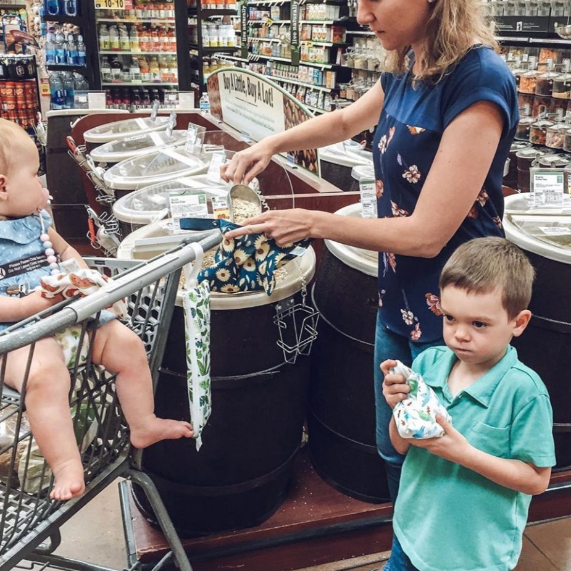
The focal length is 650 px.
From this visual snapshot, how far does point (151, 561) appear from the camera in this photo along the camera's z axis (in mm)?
1927

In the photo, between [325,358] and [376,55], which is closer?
[376,55]

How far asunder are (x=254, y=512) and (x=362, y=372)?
562 mm

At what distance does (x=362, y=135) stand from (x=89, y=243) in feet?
13.1

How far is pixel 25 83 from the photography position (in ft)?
22.6

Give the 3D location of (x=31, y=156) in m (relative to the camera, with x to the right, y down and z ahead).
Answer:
(-0.57, -0.29, 1.46)

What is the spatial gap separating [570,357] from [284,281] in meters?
0.95

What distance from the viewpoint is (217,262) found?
1.67 meters

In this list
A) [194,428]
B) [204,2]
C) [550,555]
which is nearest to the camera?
[194,428]

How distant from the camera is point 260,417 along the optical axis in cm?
187

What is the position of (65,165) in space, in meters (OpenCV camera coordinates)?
(-1.71, -0.93, 5.03)

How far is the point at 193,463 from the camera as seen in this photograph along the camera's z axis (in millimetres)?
1882

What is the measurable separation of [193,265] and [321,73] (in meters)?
8.81

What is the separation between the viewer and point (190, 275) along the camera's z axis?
1386 millimetres

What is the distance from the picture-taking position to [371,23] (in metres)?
1.35

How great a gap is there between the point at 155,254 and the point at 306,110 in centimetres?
93

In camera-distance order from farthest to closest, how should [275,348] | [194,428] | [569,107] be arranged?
[569,107]
[275,348]
[194,428]

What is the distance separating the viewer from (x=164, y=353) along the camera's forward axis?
66.3 inches

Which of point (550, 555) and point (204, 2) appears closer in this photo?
point (550, 555)

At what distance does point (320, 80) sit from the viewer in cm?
962

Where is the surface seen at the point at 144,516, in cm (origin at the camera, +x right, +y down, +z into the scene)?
(-45, 73, 204)

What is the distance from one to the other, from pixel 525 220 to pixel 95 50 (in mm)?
5603

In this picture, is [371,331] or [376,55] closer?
[376,55]
